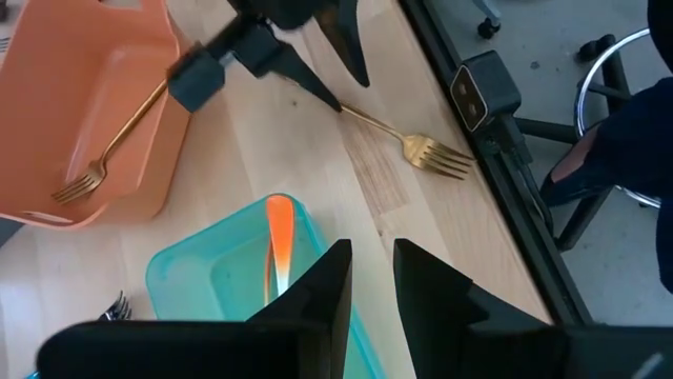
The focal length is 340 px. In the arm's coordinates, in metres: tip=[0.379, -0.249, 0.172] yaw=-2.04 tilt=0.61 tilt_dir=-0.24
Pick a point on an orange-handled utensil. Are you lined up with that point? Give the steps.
Orange-handled utensil: pixel (280, 242)
Spot straight below the gripper: (387, 266)
Gap right in the image ~ -0.073 m
Gap up in the image ~ 0.016 m
Image right, in the arm's axes = (cos(yaw), sin(yaw)) = (cos(-2.04), sin(-2.04)) = (-0.452, -0.892)
Image up, in the arm's axes = (-sin(yaw), cos(yaw)) = (0.892, -0.452)
Move = gap right * image right + gap up * image up = -0.073 * (-0.452, -0.892) + 0.016 * (0.892, -0.452) = (0.047, 0.058) m
Target = tip + move = (0.379, -0.249) + (0.047, 0.058) = (0.426, -0.191) m
Length of the move = sqrt(0.047**2 + 0.058**2) = 0.075 m
Lined up (within 0.02 m)? 0.075 >= 0.02, so no
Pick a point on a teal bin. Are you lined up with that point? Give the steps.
Teal bin: pixel (227, 279)
Spot straight below the gripper: (387, 266)
Gap right in the image ~ -0.139 m
Gap up in the image ~ -0.010 m
Image right, in the arm's axes = (cos(yaw), sin(yaw)) = (cos(-2.04), sin(-2.04)) = (-0.452, -0.892)
Image up, in the arm's axes = (-sin(yaw), cos(yaw)) = (0.892, -0.452)
Move = gap right * image right + gap up * image up = -0.139 * (-0.452, -0.892) + (-0.010) * (0.892, -0.452) = (0.054, 0.129) m
Target = tip + move = (0.379, -0.249) + (0.054, 0.129) = (0.433, -0.120) m
Length of the move = sqrt(0.054**2 + 0.129**2) = 0.140 m
Lined up (within 0.02 m)? 0.140 >= 0.02, so no
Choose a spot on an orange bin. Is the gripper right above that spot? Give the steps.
Orange bin: pixel (63, 73)
Spot straight below the gripper: (387, 266)
Gap right in the image ~ -0.302 m
Gap up in the image ~ 0.182 m
Image right, in the arm's axes = (cos(yaw), sin(yaw)) = (cos(-2.04), sin(-2.04)) = (-0.452, -0.892)
Image up, in the arm's axes = (-sin(yaw), cos(yaw)) = (0.892, -0.452)
Move = gap right * image right + gap up * image up = -0.302 * (-0.452, -0.892) + 0.182 * (0.892, -0.452) = (0.299, 0.187) m
Target = tip + move = (0.379, -0.249) + (0.299, 0.187) = (0.678, -0.062) m
Length of the move = sqrt(0.299**2 + 0.187**2) = 0.353 m
Lined up (within 0.02 m)? 0.353 >= 0.02, so no
